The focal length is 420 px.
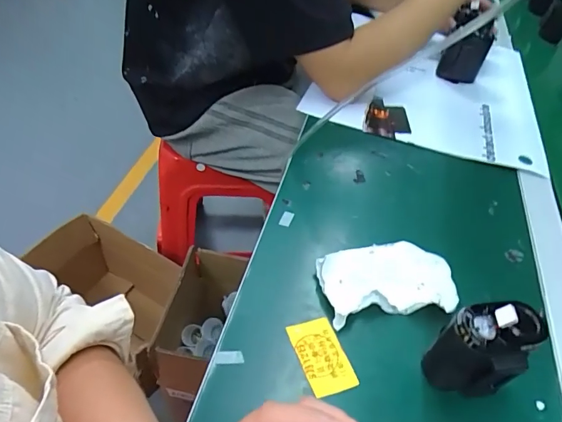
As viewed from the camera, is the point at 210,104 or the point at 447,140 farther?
the point at 210,104

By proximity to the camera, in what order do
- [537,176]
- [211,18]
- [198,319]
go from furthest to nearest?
1. [198,319]
2. [211,18]
3. [537,176]

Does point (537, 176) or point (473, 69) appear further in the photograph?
point (473, 69)

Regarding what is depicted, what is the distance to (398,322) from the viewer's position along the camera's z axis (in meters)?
0.40

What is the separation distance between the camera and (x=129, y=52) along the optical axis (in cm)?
79.5

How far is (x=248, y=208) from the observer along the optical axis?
141.3 cm

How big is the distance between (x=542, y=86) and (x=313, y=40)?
1.928 ft

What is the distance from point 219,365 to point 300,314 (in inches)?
3.37

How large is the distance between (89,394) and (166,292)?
2.985ft

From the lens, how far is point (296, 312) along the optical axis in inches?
15.42

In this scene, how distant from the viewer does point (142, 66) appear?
796 mm

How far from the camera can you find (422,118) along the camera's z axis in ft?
2.08

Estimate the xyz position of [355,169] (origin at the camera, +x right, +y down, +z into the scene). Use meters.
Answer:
(0.095, -0.052, 0.539)

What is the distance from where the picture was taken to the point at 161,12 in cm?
72.6

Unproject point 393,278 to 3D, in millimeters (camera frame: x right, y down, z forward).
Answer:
(110, 66, 414)

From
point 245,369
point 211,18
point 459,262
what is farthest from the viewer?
point 211,18

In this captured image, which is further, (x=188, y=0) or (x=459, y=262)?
(x=188, y=0)

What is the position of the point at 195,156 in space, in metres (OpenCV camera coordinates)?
(-0.174, -0.110, 0.859)

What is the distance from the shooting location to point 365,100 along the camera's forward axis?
2.157 feet

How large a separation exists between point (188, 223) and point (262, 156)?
0.32 meters

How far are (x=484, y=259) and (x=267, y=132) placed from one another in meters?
0.42

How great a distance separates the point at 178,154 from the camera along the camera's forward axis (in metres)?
0.91

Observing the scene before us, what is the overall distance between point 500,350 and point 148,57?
28.89 inches
